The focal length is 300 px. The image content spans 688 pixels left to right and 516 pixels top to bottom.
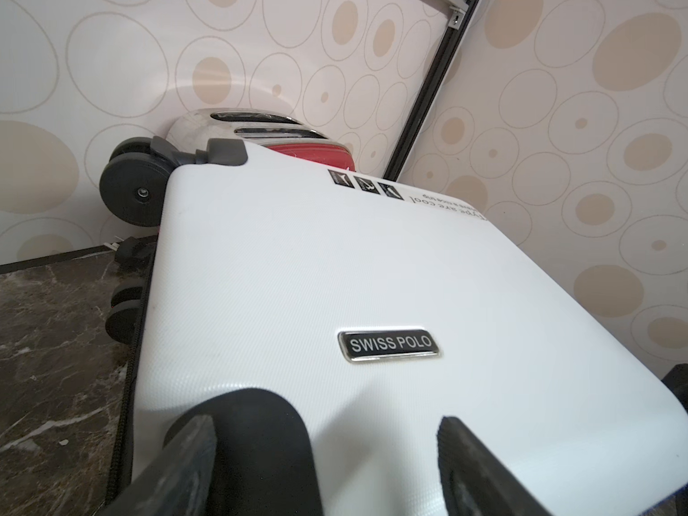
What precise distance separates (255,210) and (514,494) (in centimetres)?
16.9

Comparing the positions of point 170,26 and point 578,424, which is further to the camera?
point 170,26

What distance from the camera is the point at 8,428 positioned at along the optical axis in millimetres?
236

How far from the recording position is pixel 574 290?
2.247ft

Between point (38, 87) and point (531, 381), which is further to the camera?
point (38, 87)

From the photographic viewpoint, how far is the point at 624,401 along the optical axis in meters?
0.189

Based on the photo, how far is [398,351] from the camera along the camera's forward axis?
14.3 cm

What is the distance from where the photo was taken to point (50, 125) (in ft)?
1.047

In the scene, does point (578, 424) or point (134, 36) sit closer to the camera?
point (578, 424)

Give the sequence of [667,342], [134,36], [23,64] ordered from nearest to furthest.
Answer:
1. [23,64]
2. [134,36]
3. [667,342]

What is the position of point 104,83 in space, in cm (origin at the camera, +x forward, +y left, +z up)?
(33.4, 27.9, 18.9)

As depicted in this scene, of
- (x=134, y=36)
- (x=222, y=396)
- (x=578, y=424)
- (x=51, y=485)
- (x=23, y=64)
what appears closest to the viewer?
(x=222, y=396)

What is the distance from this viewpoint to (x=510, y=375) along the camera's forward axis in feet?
0.532

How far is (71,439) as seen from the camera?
0.246 metres

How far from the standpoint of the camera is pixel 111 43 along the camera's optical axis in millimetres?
318

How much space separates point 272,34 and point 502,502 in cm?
53.5

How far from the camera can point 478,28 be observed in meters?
0.684

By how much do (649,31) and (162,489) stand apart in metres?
0.820

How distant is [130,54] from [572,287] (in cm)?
86.5

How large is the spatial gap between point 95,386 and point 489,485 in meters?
0.356

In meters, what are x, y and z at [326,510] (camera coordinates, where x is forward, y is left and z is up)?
(0.094, 0.006, -0.074)

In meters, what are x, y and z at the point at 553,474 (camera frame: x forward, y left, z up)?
(0.133, -0.088, -0.086)

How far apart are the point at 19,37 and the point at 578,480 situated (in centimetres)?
51.9
